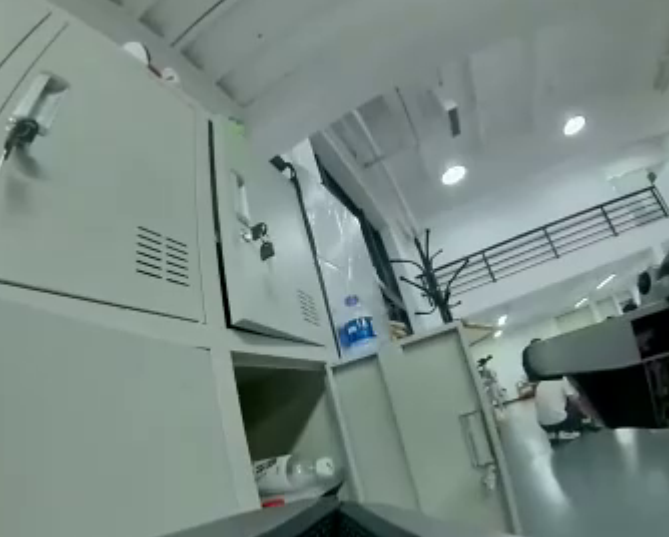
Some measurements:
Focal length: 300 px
> Check whether the camera can see a mezzanine railing.
yes
